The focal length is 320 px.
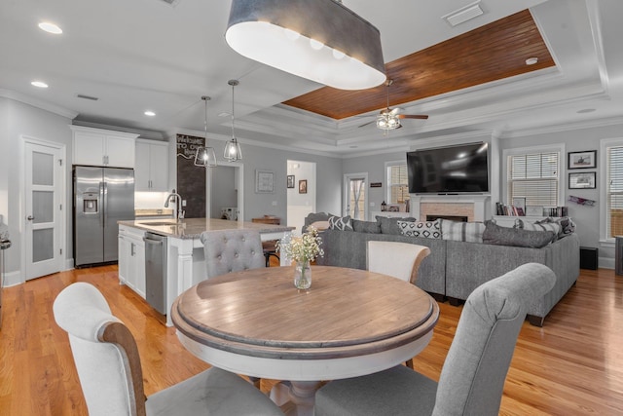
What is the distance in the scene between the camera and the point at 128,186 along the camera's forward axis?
596 centimetres

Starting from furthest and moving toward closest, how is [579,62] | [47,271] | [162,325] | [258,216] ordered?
[258,216]
[47,271]
[579,62]
[162,325]

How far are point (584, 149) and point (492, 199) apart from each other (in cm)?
170

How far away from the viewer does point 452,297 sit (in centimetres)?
363

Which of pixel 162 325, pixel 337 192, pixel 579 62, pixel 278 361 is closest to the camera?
pixel 278 361

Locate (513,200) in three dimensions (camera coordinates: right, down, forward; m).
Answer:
(4.16, -0.16, 6.66)

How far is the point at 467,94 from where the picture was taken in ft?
17.3

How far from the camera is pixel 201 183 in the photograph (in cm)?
669

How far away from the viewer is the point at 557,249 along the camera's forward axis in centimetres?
328

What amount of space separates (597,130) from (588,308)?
3917mm

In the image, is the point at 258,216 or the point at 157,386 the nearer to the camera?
the point at 157,386

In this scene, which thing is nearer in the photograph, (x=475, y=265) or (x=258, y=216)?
(x=475, y=265)

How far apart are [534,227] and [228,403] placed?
3.59m

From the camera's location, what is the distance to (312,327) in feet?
3.62

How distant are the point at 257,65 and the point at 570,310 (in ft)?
13.8

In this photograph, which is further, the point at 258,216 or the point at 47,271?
the point at 258,216

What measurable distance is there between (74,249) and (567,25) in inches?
287

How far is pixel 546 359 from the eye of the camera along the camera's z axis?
2.38m

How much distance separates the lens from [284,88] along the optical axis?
4051mm

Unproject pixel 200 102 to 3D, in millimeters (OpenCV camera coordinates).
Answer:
(-1623, -1531, 4707)

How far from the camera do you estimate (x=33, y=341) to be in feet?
8.91

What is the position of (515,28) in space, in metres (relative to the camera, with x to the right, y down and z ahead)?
(2.14, -1.88, 3.38)

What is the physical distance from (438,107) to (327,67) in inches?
188
